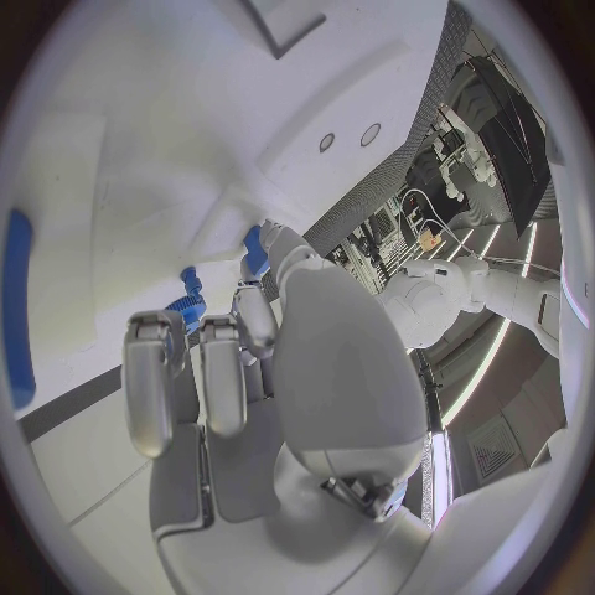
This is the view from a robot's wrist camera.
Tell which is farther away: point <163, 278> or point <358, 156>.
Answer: Point <358, 156>.
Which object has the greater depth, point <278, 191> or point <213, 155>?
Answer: Point <278, 191>.
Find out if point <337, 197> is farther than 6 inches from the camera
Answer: Yes.
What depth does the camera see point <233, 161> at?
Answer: 2.8 inches.
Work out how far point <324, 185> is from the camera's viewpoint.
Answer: 5.9 inches.
